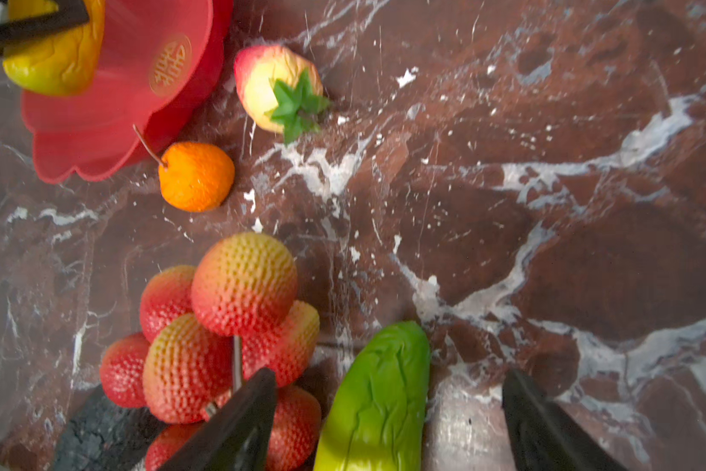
Input: From the wrist camera's view, which side of the orange-yellow plastic mango at pixel [50, 65] faces toward the gripper: right or left?
A. left
B. right
Output: B
Input: Which side of the orange-yellow plastic mango at pixel [50, 65] do I put my fingers on to slide it closer to the gripper, right or left, in the camera view?
A. left
B. right
Output: A
